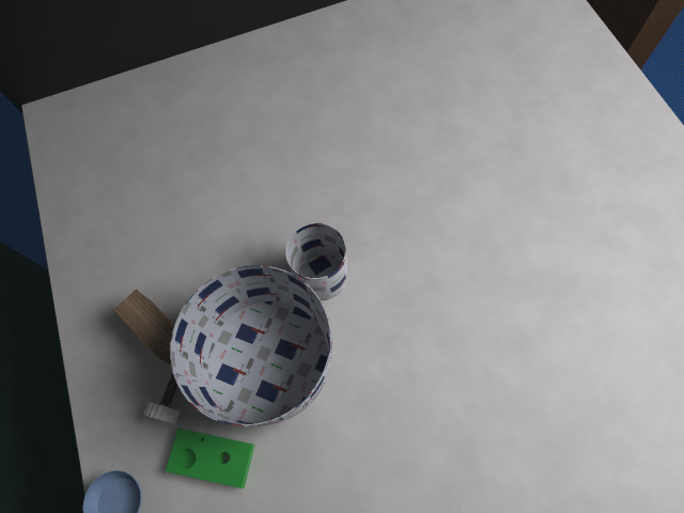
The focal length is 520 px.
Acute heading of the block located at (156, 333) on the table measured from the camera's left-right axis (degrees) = 43 deg
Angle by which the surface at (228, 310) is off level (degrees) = 81 deg
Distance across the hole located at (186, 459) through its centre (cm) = 3 centimeters
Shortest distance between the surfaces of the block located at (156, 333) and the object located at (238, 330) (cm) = 2 centimeters
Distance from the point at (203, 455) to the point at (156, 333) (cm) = 19 centimeters
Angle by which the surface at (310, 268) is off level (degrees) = 1 deg
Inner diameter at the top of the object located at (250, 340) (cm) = 21 centimeters
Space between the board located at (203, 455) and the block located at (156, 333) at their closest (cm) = 10 centimeters
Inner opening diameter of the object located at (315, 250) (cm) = 8 centimeters
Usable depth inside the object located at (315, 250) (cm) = 11 centimeters
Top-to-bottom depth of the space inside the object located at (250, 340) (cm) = 13 centimeters
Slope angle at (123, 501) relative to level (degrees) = 0 deg
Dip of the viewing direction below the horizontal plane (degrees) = 68 deg
